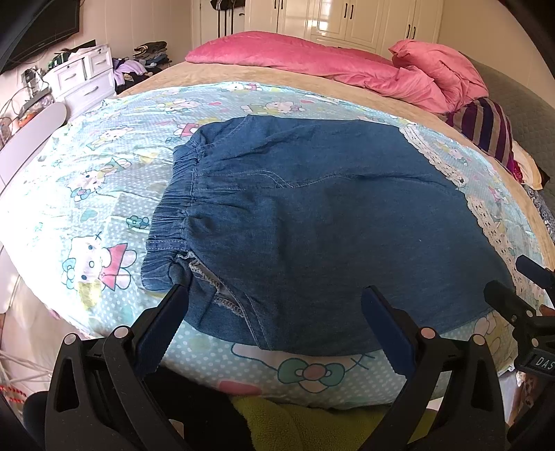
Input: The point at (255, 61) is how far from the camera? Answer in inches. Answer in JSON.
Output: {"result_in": 31.2}
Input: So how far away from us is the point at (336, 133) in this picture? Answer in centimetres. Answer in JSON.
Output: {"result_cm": 31.5}
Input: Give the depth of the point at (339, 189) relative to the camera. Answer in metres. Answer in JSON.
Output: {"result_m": 0.227}
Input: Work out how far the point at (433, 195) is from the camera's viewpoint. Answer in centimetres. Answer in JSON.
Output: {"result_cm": 24.6}
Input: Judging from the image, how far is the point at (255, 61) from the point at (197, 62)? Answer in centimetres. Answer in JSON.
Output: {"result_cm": 41.1}
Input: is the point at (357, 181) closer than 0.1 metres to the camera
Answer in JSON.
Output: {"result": false}
